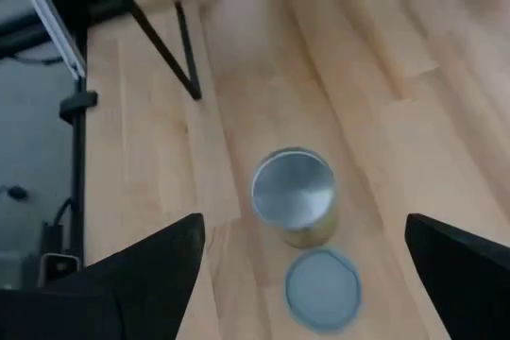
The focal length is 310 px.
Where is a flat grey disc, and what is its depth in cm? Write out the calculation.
Location: (323, 281)
Opposite edges: (291, 267), (356, 313)
Size in pixels = √((356 − 291)² + (313 − 267)²) = 80 px
Actual size ≈ 6.1 cm
Depth = focal length × actual size ÷ size in pixels = 310 × 6.1 ÷ 80 = 23.6 cm
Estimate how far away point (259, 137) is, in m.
0.374
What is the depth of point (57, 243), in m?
0.349
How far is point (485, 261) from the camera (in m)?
0.072
